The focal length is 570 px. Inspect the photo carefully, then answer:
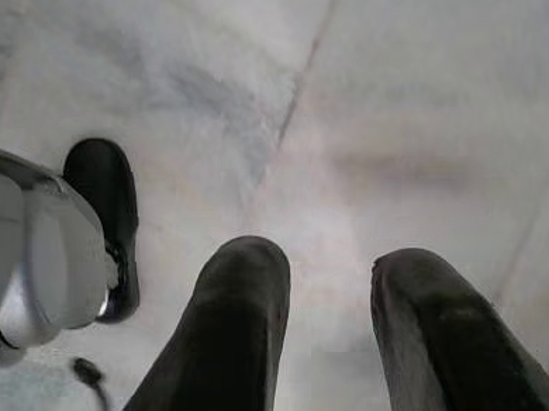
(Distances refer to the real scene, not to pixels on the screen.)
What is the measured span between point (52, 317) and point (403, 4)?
48.3 cm

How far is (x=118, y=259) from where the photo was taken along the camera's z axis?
55.9 cm

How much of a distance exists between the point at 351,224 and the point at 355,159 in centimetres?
7.2

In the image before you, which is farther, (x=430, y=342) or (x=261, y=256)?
(x=261, y=256)

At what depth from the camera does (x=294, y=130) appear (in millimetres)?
613

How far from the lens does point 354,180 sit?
62.7 centimetres

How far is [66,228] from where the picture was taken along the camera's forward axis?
29.7cm

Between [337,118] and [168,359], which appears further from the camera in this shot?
[337,118]

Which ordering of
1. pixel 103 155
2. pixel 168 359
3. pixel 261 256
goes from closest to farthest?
pixel 168 359
pixel 261 256
pixel 103 155

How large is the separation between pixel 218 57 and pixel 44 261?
37.3cm

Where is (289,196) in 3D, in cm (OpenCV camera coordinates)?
(1.5, -1.0, 62.4)

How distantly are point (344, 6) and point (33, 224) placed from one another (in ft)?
1.43

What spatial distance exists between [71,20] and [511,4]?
45.8 centimetres

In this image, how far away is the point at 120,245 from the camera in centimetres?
56.1

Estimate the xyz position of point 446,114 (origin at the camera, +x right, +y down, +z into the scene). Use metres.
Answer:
(0.190, -0.101, 0.625)

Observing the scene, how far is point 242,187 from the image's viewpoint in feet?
2.02

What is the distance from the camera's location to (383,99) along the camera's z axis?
0.61m

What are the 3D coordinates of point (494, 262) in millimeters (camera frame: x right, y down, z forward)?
(260, 67, 660)

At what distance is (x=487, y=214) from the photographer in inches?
25.51

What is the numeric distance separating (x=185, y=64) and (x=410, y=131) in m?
0.25

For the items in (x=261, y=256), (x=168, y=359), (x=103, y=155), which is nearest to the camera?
(x=168, y=359)

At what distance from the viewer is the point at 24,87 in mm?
583

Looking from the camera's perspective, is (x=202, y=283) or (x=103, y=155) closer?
(x=202, y=283)
